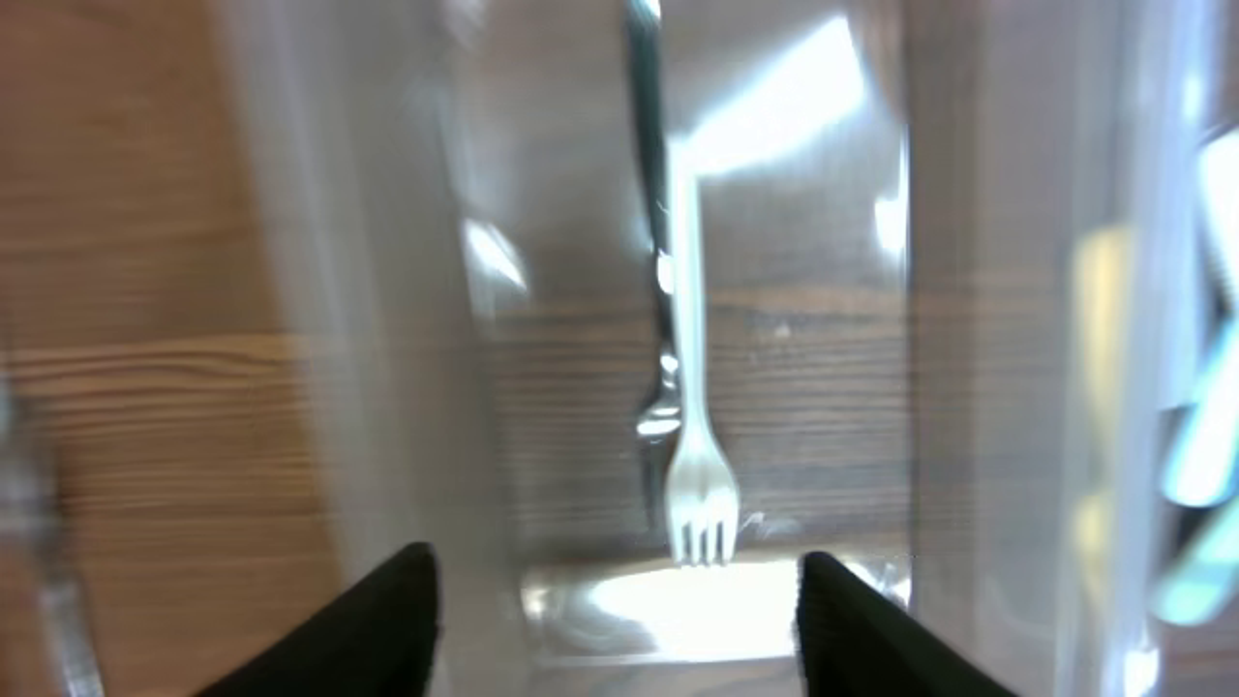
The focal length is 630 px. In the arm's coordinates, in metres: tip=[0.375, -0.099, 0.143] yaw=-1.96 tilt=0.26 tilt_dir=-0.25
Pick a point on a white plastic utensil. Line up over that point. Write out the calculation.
White plastic utensil: at (703, 494)
Where the gripper would land: (634, 361)
Error right in the image: about 0.028 m
Error up in the image: about -0.055 m
Image right, in the arm's axes = (cos(yaw), sin(yaw)) = (cos(-1.96), sin(-1.96)) = (-0.379, -0.925)
Image up, in the arm's axes = (-sin(yaw), cos(yaw)) = (0.925, -0.379)
Move = error right * image right + error up * image up = 0.028 * (-0.379, -0.925) + (-0.055) * (0.925, -0.379) = (-0.061, -0.005) m
Goal = tip + move = (0.375, -0.099) + (-0.061, -0.005) = (0.314, -0.104) m
Distance to move = sqrt((-0.061)^2 + (-0.005)^2) = 0.061 m
Lined up already (within 0.02 m)? 0.061 >= 0.02, so no
